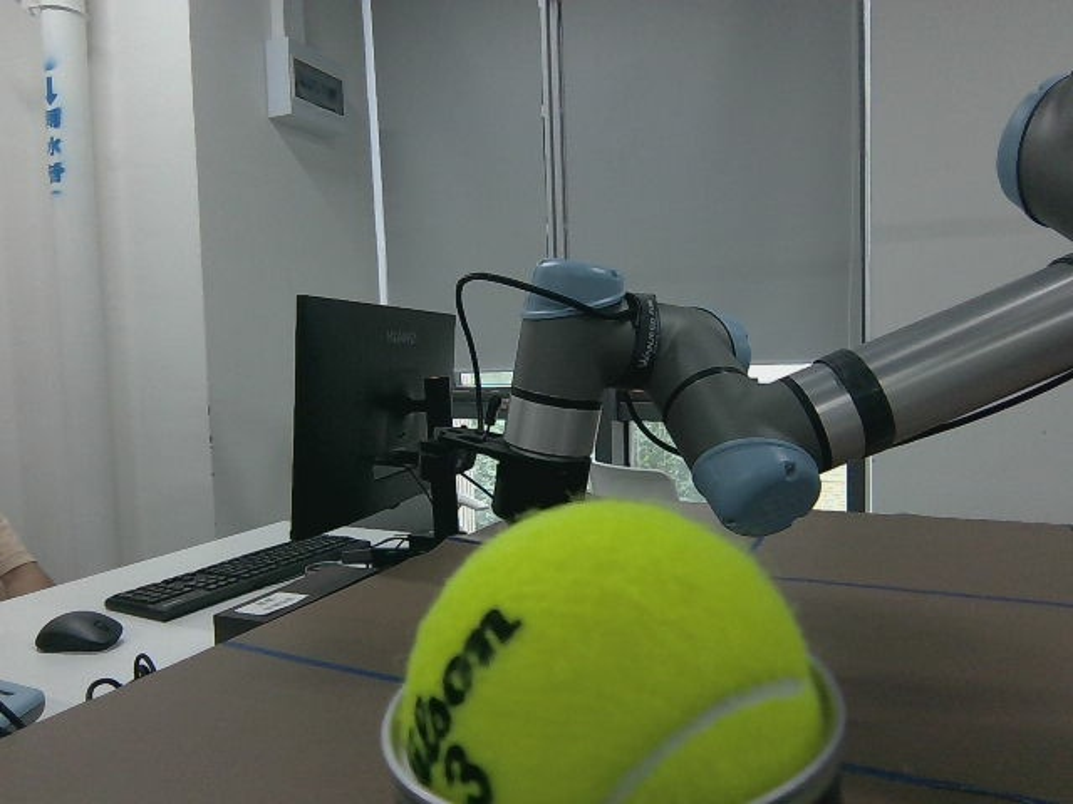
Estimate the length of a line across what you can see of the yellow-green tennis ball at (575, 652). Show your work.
Actual span ≈ 8.5 cm
Opposite edges: (413, 652), (807, 652)
Span in the image = 807 − 413 = 394 px
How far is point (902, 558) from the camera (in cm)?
96.2
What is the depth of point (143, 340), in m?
2.276
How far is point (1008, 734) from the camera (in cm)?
53.0
